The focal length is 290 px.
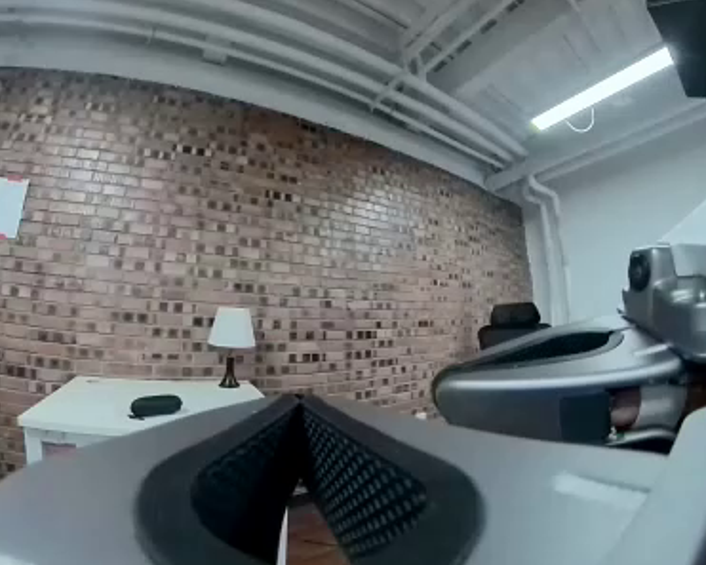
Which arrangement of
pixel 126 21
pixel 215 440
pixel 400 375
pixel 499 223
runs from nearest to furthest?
pixel 215 440, pixel 126 21, pixel 400 375, pixel 499 223

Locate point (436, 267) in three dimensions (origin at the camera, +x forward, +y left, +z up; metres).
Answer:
(2.235, -0.650, 0.112)

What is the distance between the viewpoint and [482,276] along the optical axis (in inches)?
102.67

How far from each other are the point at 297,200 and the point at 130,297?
40.78 inches

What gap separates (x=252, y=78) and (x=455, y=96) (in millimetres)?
1471

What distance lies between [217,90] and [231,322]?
1.380 metres

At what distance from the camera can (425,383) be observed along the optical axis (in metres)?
2.028

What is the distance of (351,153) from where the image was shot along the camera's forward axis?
1886 mm

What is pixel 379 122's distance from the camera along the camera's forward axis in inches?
82.89

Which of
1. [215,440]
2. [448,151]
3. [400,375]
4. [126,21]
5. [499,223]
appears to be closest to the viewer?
[215,440]

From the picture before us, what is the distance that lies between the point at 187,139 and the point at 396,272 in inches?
60.70

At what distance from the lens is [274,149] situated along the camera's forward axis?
1.545m

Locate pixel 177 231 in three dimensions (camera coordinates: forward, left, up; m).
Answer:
(1.191, 0.833, 0.240)

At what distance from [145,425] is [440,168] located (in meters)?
2.711

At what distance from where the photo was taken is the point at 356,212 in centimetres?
184.0

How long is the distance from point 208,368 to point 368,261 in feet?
3.709

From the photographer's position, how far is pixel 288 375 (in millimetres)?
1450

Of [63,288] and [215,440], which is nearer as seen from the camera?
[215,440]

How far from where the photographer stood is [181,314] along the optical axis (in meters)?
1.171

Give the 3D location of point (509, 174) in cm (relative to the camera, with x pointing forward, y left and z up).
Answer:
(275.2, -164.5, 107.5)

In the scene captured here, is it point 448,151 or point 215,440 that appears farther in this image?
point 448,151

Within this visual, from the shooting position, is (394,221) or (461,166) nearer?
(394,221)

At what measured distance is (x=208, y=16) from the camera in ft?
3.316
